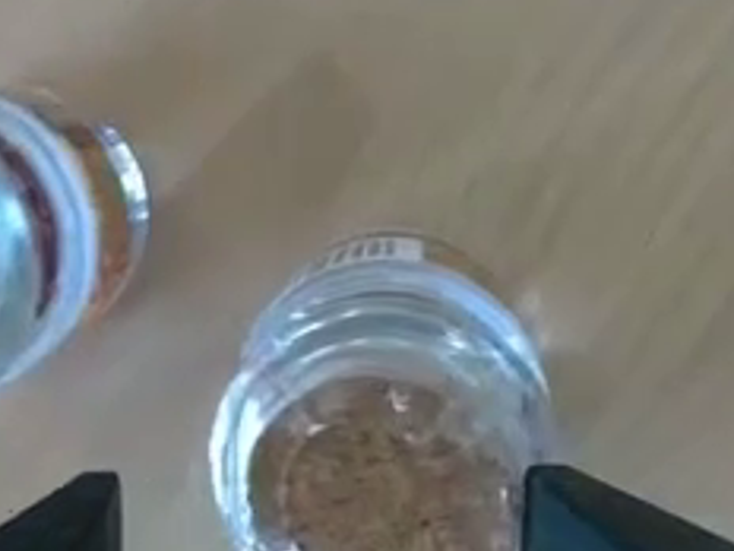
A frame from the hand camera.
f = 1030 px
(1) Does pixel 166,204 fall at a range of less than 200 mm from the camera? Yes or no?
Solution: Yes
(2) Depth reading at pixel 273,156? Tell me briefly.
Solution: Around 164 mm.
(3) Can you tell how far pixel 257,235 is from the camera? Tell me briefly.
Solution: The depth is 166 mm.
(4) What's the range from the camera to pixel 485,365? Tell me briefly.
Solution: Roughly 118 mm from the viewpoint.
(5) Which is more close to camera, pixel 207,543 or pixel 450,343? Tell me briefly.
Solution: It looks like pixel 450,343 is nearer.
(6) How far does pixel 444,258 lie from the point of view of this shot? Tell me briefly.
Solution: It's 163 mm away.
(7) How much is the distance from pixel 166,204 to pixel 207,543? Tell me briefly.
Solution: Estimated: 59 mm.
